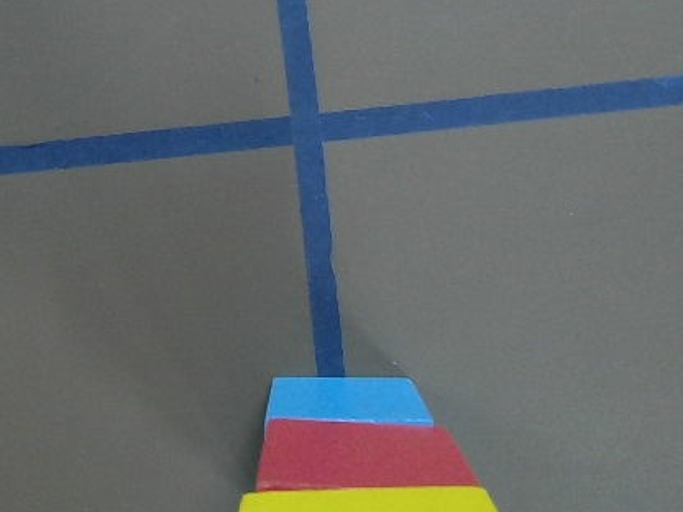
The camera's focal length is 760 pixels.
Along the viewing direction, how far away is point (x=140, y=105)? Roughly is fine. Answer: 25 cm.
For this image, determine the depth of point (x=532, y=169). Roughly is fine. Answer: 26 cm.
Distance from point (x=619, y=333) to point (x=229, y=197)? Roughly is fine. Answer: 14 cm.
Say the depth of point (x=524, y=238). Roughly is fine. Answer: 26 cm.
